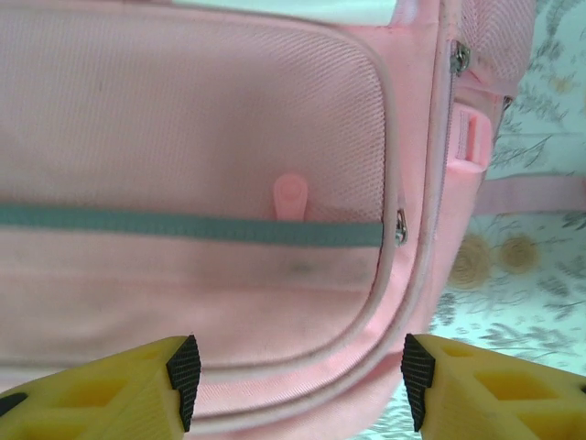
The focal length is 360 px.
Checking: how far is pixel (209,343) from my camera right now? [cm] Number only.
13.4
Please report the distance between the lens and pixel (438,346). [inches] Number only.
3.2
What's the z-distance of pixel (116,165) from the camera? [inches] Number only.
5.7
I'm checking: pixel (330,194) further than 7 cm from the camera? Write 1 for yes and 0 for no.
1
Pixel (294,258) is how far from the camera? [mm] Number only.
136
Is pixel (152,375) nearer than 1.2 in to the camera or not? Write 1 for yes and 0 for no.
0
